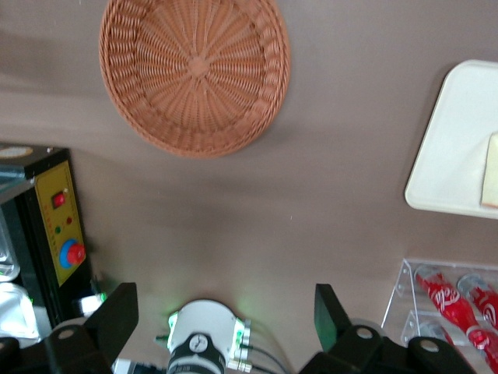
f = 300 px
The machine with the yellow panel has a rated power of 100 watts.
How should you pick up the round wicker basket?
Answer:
Grip its rim gently and keep it level.
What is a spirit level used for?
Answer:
Checking whether a surface is level or plumb.
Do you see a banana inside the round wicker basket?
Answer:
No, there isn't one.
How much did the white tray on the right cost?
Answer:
I can't tell from the photo.
what sideways move puts the gripper in line with the basket at column 195, row 74? Roughly is fine.
Answer:
8 cm left.
How far should the end effector advance along its axis to be level with the basket at column 195, row 74? Roughly is fine.
Answer:
38 cm.
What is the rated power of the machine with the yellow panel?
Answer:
Its rated power is 100 watts.
